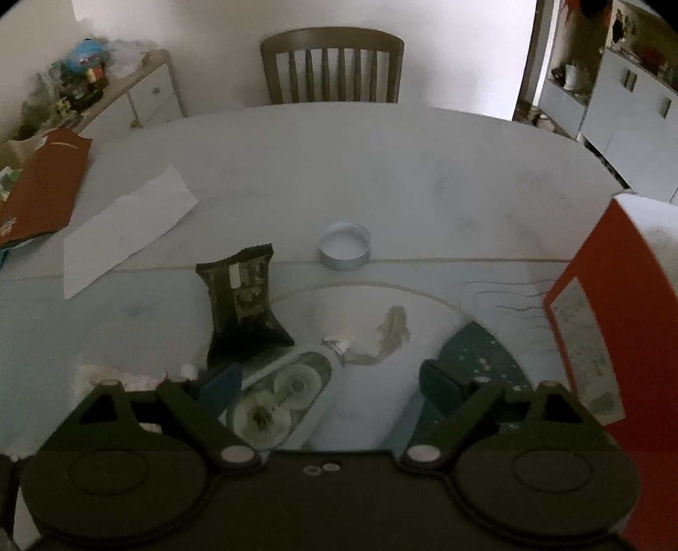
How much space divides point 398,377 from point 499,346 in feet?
0.244

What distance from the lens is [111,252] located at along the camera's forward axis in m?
0.252

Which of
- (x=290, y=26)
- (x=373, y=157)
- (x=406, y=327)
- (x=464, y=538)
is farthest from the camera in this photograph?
(x=290, y=26)

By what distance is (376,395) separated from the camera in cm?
17.8

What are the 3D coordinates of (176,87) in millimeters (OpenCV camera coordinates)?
(-574, -743, 876)

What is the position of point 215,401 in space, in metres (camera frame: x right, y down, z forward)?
(-0.041, 0.039, 0.099)

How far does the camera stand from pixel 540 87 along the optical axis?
1925 millimetres

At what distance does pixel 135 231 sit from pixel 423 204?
27.8cm

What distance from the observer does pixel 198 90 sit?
905 millimetres

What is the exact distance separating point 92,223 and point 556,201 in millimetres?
531

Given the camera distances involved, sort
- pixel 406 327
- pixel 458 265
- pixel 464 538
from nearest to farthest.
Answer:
1. pixel 464 538
2. pixel 406 327
3. pixel 458 265

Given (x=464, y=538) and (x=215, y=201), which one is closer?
(x=464, y=538)

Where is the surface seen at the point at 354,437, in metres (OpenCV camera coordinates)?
(0.012, 0.083, 0.164)

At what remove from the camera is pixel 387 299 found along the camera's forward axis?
0.215m

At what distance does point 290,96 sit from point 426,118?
2.559 feet

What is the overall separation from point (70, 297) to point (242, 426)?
225mm

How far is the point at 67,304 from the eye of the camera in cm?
22.0

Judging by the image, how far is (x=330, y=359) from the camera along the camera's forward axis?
18.1 cm

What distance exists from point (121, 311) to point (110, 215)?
0.147 meters

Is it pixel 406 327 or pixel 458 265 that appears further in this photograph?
pixel 458 265

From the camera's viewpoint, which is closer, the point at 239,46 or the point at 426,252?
the point at 426,252

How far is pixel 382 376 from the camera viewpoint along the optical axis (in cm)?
18.4

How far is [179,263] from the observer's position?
24.0cm
